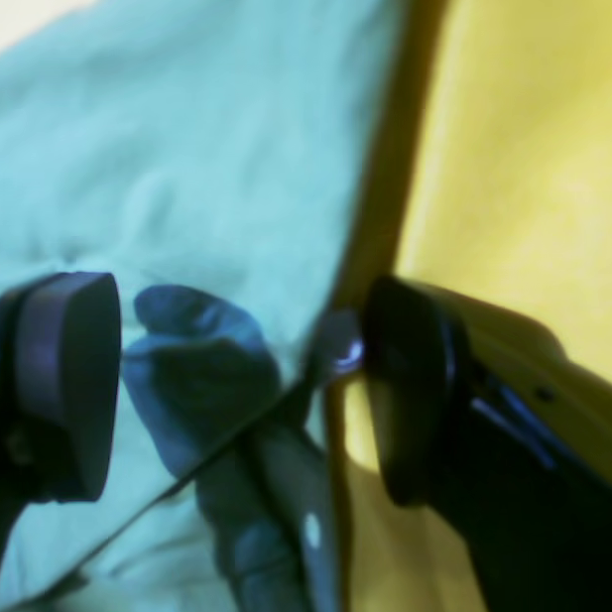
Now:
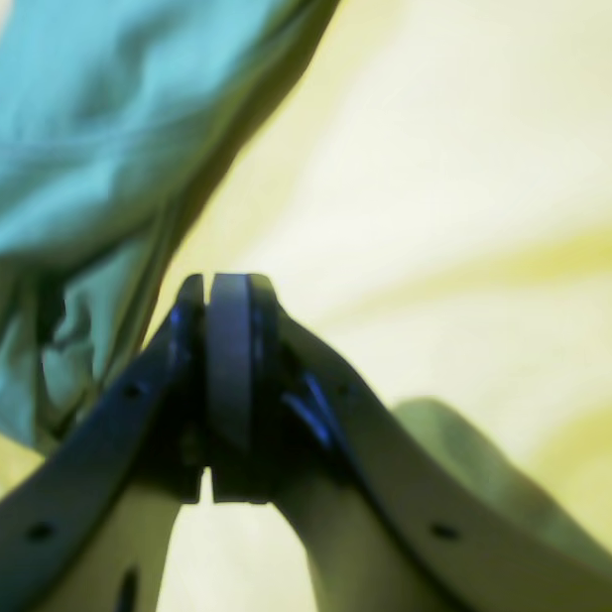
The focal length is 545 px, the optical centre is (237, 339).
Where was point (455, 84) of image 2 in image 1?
out of view
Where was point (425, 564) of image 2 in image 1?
on the gripper
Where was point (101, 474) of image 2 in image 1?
on the gripper
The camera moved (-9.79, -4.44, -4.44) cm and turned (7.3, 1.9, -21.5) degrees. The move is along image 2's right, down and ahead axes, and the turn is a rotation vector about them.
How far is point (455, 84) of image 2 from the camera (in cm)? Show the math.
In image 1: out of view, so can't triangulate
Depth ~ 19.5 cm
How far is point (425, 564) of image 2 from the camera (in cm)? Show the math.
In image 1: it moves with the camera, so can't triangulate
Depth ~ 5.5 cm
